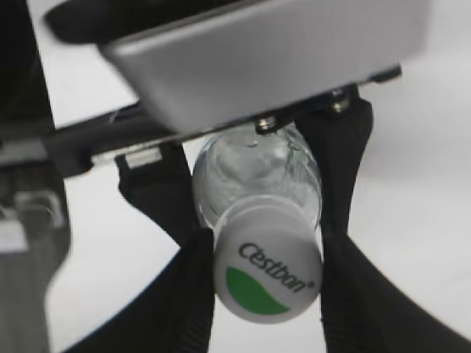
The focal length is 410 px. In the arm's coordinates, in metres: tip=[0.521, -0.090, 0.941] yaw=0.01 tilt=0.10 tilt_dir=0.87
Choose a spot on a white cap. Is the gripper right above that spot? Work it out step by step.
White cap: pixel (268, 272)
Where the gripper would land: (269, 262)
Offset right in the picture ~ 0.000 m
Offset up in the picture ~ 0.002 m
Picture right, in the arm's axes = (cos(yaw), sin(yaw)) = (cos(0.01), sin(0.01)) = (1.000, 0.010)
Picture up, in the arm's axes = (-sin(yaw), cos(yaw)) = (-0.010, 1.000)
Move = offset right * picture right + offset up * picture up = 0.000 * (1.000, 0.010) + 0.002 * (-0.010, 1.000) = (0.000, 0.002) m
Target = tip + move = (0.521, -0.090) + (0.000, 0.002) = (0.521, -0.088) m
Distance to move = sqrt(0.000**2 + 0.002**2) = 0.002 m
Lined up (within 0.02 m)? 0.002 < 0.02, so yes
